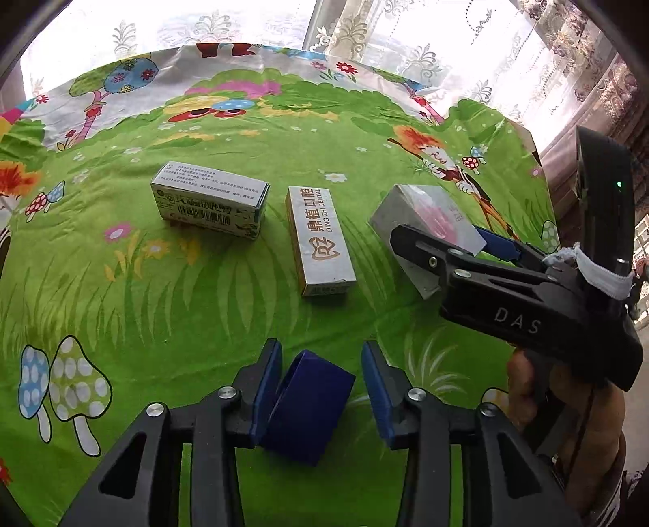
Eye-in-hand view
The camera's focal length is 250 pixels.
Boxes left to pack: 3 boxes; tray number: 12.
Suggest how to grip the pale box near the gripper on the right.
Gently by its sides, without crushing it.
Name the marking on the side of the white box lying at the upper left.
A barcode with printed text.
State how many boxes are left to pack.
3 boxes
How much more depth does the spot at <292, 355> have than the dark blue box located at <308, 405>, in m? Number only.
0.035
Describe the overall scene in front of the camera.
A surface covered with a bright green cartoon-printed cloth holds several small boxes, with sheer patterned curtains letting in light behind it. Black gripper jaws reach in from the bottom edge near a dark blue block. On the right, a hand holds another black gripper device that is reaching toward a pale box.
